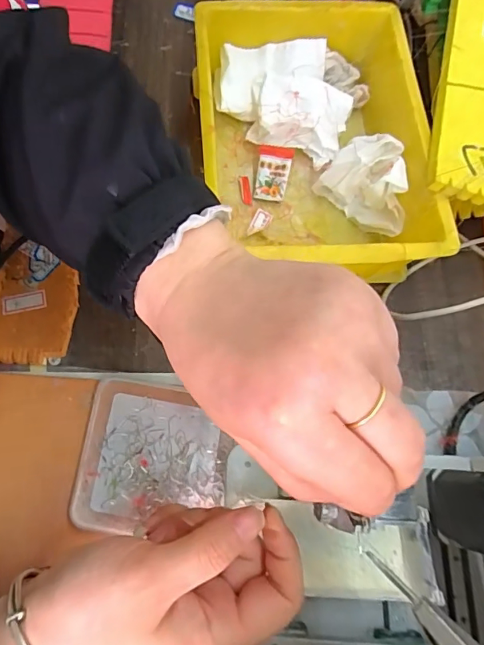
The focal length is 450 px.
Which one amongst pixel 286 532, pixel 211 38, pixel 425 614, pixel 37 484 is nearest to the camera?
pixel 425 614

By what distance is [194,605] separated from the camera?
213 mm

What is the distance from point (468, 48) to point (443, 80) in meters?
0.043

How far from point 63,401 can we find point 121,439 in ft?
0.170

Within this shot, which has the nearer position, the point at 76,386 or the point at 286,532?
the point at 286,532

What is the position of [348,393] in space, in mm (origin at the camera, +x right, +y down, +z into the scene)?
(34, 23, 161)

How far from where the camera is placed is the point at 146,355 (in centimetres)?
35.5

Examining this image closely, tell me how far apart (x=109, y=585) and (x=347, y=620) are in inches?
7.43

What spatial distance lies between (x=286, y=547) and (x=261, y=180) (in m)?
0.292

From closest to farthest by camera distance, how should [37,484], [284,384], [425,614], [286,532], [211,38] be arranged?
1. [284,384]
2. [425,614]
3. [286,532]
4. [37,484]
5. [211,38]

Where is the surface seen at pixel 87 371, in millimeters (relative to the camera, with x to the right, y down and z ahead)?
(-124, 38, 344)

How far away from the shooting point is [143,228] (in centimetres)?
19.2

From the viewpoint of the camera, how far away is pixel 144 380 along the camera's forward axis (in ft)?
1.139

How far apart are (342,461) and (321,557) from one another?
0.186 metres

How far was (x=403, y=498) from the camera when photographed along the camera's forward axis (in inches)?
9.36

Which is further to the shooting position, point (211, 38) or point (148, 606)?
point (211, 38)

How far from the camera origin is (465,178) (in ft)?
1.142

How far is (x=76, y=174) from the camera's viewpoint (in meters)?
0.192

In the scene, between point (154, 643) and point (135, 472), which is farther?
point (135, 472)

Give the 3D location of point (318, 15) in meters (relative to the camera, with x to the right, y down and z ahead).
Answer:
(0.065, -0.276, 0.402)

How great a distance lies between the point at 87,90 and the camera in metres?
0.205

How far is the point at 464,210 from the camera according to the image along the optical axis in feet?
1.425

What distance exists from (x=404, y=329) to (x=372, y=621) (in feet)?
0.683
